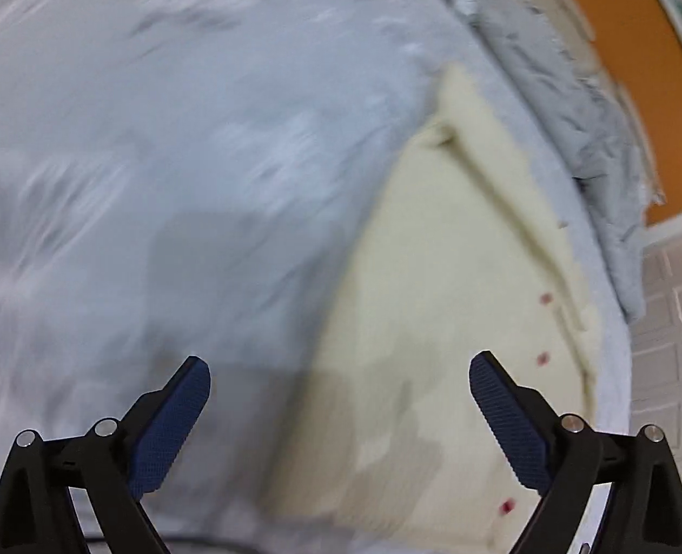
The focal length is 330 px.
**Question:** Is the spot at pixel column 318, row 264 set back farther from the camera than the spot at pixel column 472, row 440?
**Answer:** No

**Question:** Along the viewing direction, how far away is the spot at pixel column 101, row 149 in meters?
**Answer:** 0.115

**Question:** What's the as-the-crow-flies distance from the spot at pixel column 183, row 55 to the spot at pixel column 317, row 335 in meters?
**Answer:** 0.181

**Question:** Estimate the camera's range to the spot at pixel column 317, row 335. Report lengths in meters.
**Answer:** 0.162

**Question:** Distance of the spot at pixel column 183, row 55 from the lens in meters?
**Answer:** 0.150

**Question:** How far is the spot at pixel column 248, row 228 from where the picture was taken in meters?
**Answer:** 0.154

